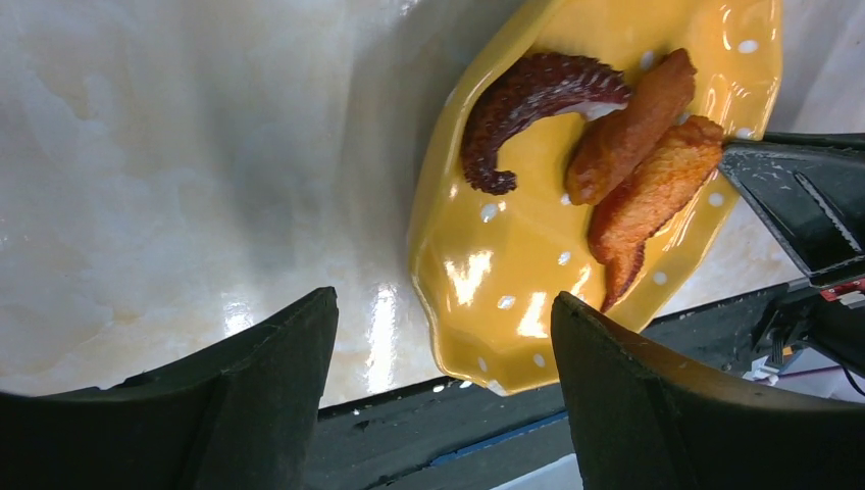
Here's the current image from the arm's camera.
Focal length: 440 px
Work out how far the yellow plate at x=500, y=254 is from the camera's viewpoint.
A) 0.093 metres B) 0.187 metres
B)
Lateral offset direction of the yellow plate at x=500, y=254 relative to the TCP: left or right?
A) right B) left
A)
